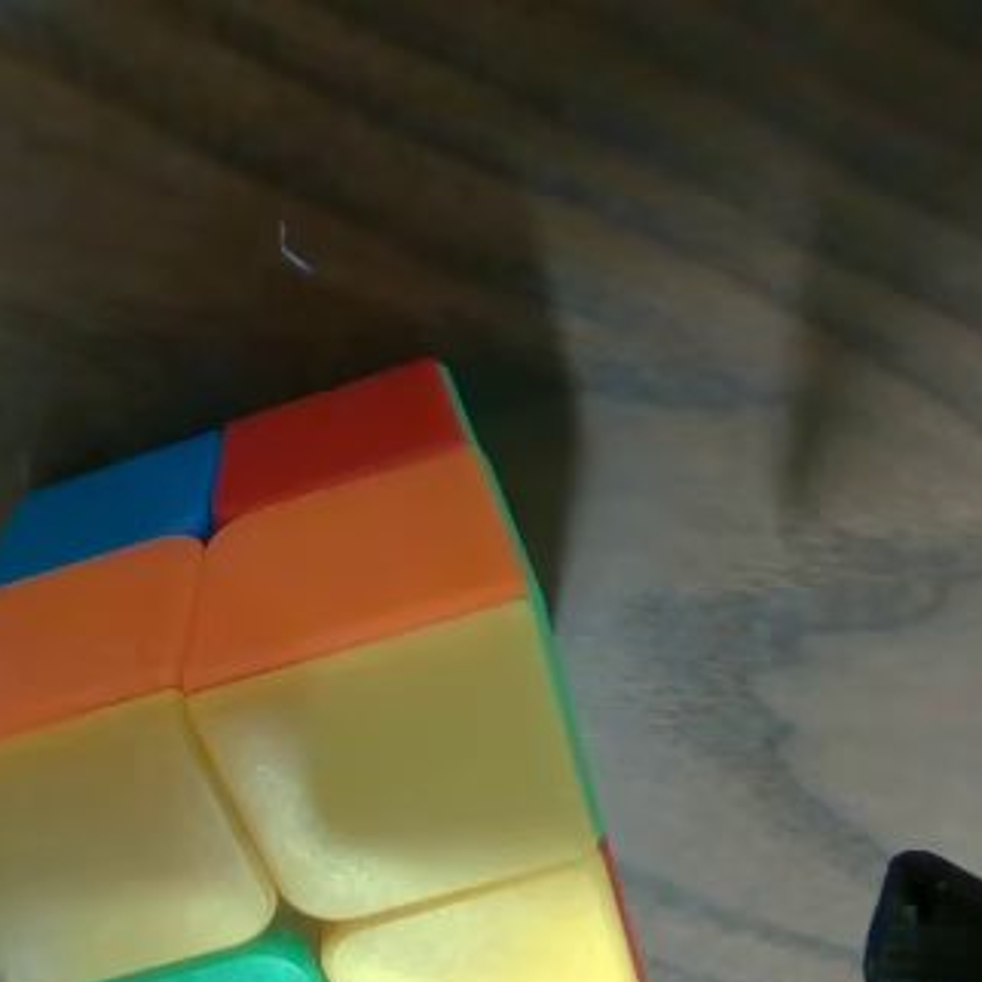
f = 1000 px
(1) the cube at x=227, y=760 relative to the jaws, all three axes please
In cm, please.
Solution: 1.0 cm to the left / 2.7 cm up / 1.3 cm back
